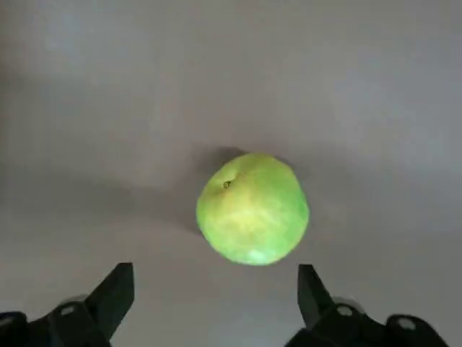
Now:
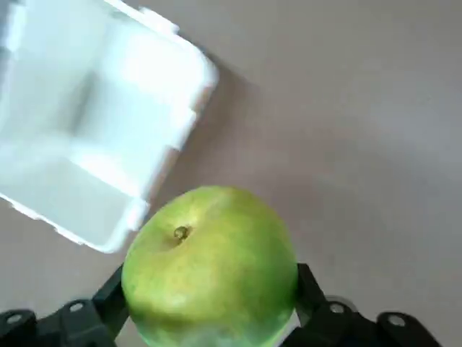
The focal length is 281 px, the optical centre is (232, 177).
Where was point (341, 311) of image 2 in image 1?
on the gripper
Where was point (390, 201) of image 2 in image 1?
[223, 95]
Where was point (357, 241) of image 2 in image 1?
[201, 171]
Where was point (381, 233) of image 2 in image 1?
[230, 149]
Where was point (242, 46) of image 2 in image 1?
out of view
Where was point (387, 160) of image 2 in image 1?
[196, 30]
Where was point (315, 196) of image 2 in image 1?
[113, 113]
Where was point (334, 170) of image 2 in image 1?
[127, 65]
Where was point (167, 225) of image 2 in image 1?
moved
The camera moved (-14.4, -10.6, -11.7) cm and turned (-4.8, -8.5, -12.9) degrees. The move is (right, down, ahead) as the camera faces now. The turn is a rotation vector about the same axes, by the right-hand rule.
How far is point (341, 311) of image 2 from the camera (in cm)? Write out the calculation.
In image 1: it moves with the camera, so can't triangulate
Depth ~ 9.6 cm
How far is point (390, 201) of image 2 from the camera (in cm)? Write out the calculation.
In image 1: (223, 95)
Lens distortion: small
Corrected for the turn = (223, 95) rotated by (4.8, 8.5, 12.9) degrees = (287, 73)
Shift in y = 73 - 201 = -128 px
Pixels from centre = 73 - 177 = -104 px
Depth = (focal length * move down - pixels from centre * move ahead) / shift = (281 * (-10.6) - (-104) * (-11.7)) / (-128) = (-2978.6 - 1216.8) / (-128) = -4195.4 / (-128) = 32.8 cm
